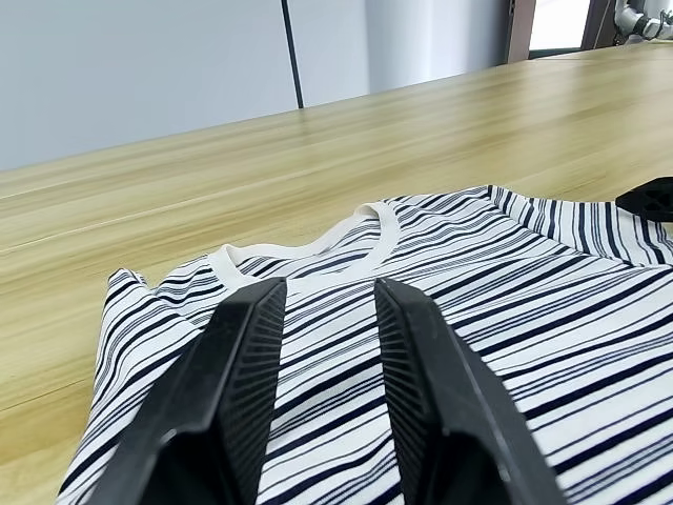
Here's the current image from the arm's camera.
(1) How much distance separates the camera from the point at (500, 365)? Roughly is fine.
Solution: about 15 cm
(2) How much distance separates the camera from the point at (333, 210)? Roughly is fine.
Solution: about 31 cm
(3) How much distance separates the camera from the point at (278, 335)? Roughly is fine.
Solution: about 9 cm
(4) How much distance separates the camera from the point at (538, 405)? Roughly is fine.
Solution: about 13 cm
(5) How much distance separates the camera from the point at (32, 299)? Roughly is fine.
Solution: about 25 cm
(6) How much distance separates the camera from the point at (135, 375)? Roughly is fine.
Solution: about 15 cm
(7) Please report the distance between the lens and the point at (271, 350). Roughly is fine.
Solution: about 8 cm
